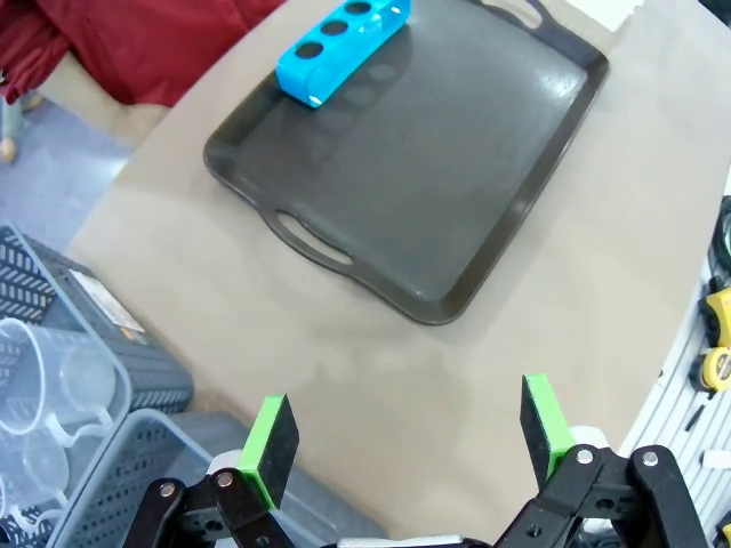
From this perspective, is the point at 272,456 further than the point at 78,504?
No

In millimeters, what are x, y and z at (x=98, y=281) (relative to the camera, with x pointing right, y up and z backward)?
(-283, -1, -373)

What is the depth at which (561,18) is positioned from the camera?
1.400 ft

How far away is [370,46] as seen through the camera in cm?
39.2

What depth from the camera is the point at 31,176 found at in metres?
1.445

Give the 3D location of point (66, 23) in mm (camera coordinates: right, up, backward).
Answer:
(-368, 313, -335)

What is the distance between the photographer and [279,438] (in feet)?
0.408

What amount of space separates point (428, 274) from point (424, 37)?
277 mm

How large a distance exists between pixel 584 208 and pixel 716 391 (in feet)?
1.200

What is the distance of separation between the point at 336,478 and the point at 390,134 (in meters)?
0.327

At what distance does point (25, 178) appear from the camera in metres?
1.445

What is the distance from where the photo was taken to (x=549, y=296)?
362 mm

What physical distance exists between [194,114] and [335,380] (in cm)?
32.1

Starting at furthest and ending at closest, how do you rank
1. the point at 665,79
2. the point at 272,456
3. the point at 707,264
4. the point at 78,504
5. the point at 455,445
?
the point at 707,264
the point at 665,79
the point at 455,445
the point at 78,504
the point at 272,456

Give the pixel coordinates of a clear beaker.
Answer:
(53, 384)

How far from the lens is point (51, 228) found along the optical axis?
1.386 metres

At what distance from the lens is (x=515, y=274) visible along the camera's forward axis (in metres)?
0.367
